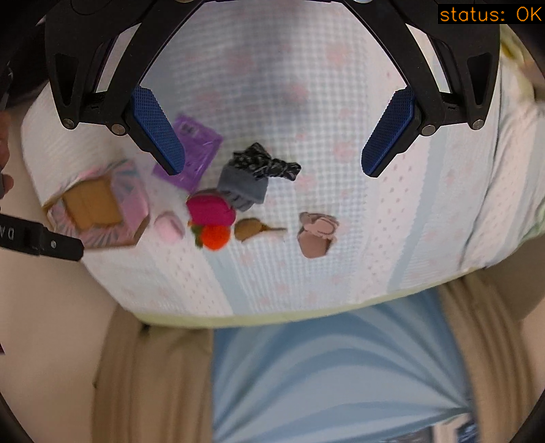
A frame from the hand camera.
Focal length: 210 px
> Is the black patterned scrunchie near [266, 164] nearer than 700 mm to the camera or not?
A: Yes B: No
A
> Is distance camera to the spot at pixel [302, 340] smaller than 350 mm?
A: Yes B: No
B
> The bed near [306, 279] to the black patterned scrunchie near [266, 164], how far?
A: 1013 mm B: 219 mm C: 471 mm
C
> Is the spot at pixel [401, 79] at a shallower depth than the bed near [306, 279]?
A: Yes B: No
A
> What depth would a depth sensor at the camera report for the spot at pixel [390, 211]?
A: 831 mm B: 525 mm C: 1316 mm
B
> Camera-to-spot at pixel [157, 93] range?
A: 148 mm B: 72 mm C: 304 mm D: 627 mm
C
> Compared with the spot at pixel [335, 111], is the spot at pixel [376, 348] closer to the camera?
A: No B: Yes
A
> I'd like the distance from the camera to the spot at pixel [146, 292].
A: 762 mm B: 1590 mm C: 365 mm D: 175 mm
A
